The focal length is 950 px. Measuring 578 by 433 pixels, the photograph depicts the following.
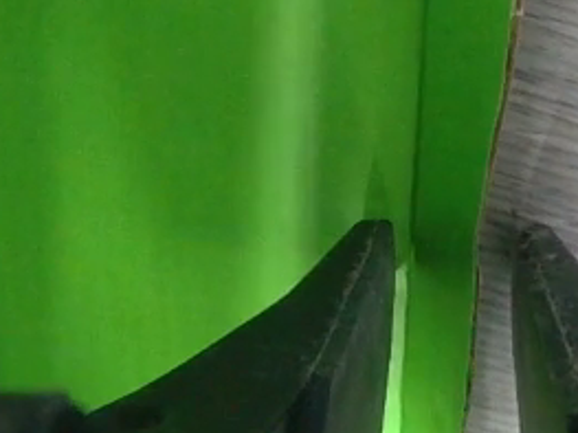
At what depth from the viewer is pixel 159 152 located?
0.496 feet

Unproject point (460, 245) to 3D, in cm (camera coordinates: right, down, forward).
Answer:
(2.6, 0.4, 14.3)

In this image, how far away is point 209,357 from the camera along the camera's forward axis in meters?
0.097

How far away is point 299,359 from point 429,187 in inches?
2.26

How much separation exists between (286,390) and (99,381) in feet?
0.308

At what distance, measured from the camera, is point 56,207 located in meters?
0.158

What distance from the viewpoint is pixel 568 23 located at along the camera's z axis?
0.423 ft

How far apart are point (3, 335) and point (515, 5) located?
0.334ft

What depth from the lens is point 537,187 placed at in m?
0.142

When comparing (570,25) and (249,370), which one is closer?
(249,370)

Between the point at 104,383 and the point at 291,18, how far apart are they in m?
0.073

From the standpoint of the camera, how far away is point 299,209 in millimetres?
151

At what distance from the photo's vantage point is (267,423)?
0.242ft

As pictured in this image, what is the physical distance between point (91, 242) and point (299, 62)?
0.152 feet

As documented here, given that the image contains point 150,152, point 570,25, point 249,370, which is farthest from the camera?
point 150,152

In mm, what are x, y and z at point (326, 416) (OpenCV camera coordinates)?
(4, 17, 83)

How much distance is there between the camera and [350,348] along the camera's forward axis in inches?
3.90

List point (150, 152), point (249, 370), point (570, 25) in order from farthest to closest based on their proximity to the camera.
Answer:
point (150, 152), point (570, 25), point (249, 370)

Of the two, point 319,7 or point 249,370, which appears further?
point 319,7

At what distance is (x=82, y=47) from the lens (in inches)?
5.74

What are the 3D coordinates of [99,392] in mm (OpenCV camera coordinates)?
(-31, 30, 174)
